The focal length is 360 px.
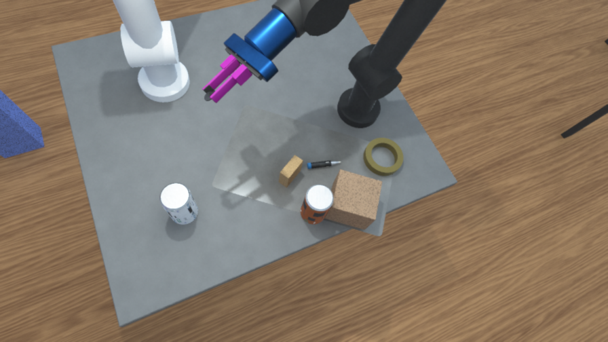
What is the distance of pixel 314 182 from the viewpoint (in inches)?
38.63

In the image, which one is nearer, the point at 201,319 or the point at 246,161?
the point at 246,161

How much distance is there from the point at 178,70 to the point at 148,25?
0.23m

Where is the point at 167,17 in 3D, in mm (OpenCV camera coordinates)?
(-804, -908, 2135)

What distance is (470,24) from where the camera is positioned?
7.925ft

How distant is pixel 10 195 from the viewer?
1621mm

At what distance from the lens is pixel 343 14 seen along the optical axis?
67.6 cm

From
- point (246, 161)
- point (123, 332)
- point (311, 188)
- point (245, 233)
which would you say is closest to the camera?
point (311, 188)

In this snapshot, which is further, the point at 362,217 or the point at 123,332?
the point at 123,332

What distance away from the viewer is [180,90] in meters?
1.01

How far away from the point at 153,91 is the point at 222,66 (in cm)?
42.6

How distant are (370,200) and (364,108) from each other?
285 mm

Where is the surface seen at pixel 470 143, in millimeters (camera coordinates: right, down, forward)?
(936, -154, 2030)

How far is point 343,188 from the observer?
0.88 m

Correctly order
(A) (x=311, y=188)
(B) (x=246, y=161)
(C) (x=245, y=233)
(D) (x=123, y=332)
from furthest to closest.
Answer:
1. (D) (x=123, y=332)
2. (B) (x=246, y=161)
3. (C) (x=245, y=233)
4. (A) (x=311, y=188)

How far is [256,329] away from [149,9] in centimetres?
126.5

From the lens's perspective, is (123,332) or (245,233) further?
(123,332)

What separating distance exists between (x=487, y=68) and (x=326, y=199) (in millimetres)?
1947

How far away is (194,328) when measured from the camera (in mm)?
1494

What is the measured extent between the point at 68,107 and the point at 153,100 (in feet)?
0.72

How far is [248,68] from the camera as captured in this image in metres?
0.64

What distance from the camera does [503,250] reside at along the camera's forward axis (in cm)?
179.5

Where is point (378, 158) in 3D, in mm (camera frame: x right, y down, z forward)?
(213, -36, 1035)
